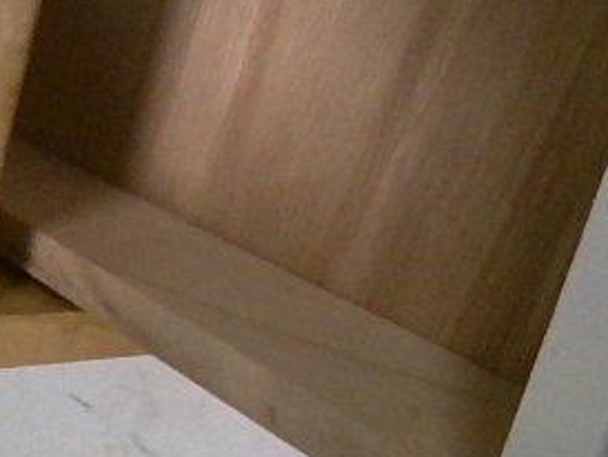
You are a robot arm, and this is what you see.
[INFO] viewer distance to the spot at pixel [96, 393]: 427 millimeters
[INFO] farther item, the spot at pixel [145, 214] vs the spot at pixel [551, 238]: The spot at pixel [145, 214]
[INFO] the spot at pixel [566, 147] camera distance: 150 millimeters
[INFO] the spot at pixel [475, 83] depth value: 159 millimeters
